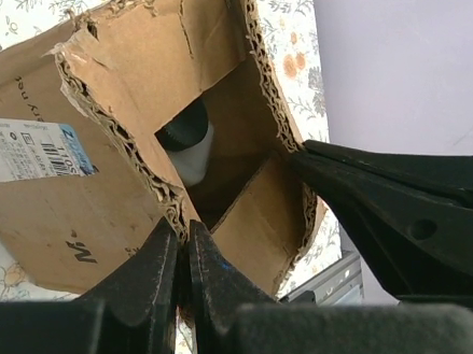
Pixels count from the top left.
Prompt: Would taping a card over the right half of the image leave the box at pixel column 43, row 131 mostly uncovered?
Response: Yes

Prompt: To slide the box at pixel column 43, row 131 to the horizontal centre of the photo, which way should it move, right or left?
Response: Right

